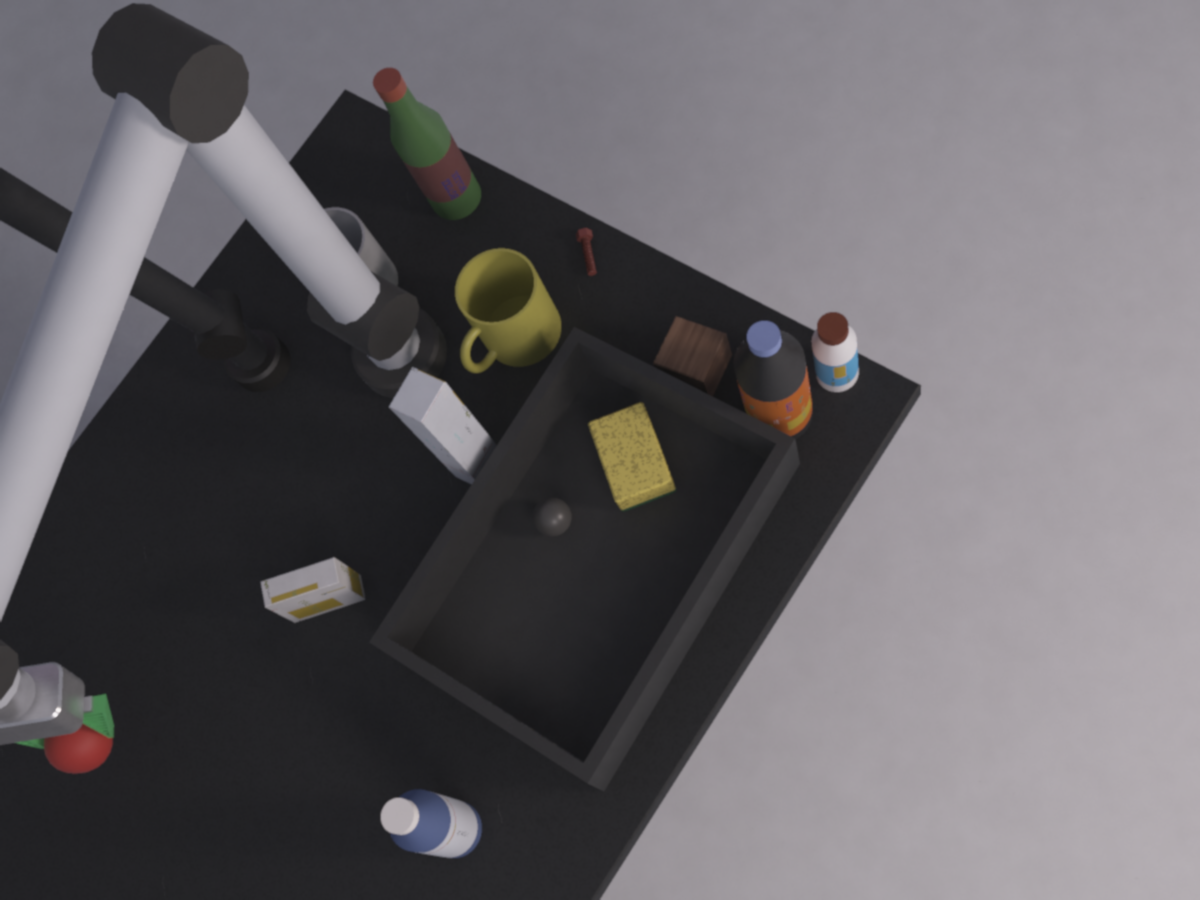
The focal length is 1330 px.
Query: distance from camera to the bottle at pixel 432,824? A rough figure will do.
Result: 1.2 m
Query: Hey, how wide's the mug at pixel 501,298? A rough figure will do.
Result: 0.1 m
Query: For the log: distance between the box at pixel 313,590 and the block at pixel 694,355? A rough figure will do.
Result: 0.5 m
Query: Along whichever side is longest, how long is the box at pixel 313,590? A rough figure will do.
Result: 0.1 m
